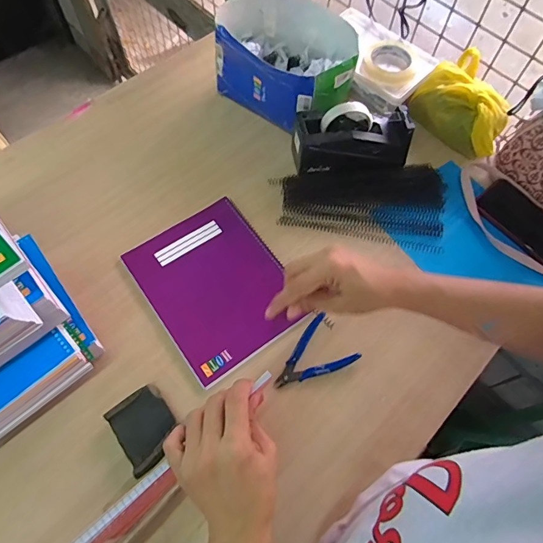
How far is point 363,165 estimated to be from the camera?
78.3 cm

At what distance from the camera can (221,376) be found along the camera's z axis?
0.631 metres

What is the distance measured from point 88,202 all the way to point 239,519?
62.8 cm

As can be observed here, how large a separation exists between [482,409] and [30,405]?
4.482 ft

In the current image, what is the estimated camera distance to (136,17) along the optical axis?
1.935m

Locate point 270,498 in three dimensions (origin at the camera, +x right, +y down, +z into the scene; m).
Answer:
(0.000, 0.192, 0.361)

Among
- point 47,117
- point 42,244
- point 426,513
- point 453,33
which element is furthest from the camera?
point 47,117

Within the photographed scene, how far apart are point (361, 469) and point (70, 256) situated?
0.571m

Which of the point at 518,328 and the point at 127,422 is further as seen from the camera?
the point at 127,422

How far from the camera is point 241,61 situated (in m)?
0.770

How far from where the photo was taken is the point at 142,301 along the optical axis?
2.250 ft

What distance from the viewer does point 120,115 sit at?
34.16 inches

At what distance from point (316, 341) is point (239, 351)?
0.388 feet

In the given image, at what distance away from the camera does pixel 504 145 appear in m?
0.797

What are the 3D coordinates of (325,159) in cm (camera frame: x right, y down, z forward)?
(10.0, -20.8, 77.6)

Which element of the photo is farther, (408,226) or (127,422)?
(408,226)

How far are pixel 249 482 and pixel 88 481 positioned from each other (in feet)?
1.246

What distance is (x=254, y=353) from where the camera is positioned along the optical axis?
64.4 centimetres

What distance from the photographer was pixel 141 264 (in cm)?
70.5

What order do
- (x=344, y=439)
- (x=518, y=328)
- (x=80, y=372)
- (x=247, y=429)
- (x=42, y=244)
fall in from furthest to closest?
(x=42, y=244) > (x=344, y=439) > (x=80, y=372) > (x=518, y=328) > (x=247, y=429)

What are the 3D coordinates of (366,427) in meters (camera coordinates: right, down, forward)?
(0.142, 0.232, 0.628)

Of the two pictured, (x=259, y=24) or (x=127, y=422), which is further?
(x=259, y=24)

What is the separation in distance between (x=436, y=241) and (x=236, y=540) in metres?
0.584
